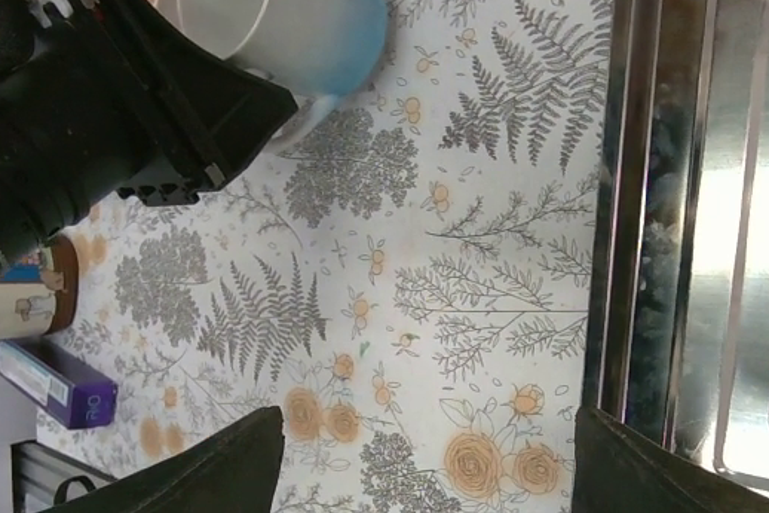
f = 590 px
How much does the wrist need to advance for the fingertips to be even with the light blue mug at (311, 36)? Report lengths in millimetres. 243 millimetres.
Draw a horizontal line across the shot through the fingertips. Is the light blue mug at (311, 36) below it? No.
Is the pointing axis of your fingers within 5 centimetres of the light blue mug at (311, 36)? No.
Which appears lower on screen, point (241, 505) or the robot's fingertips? Point (241, 505).
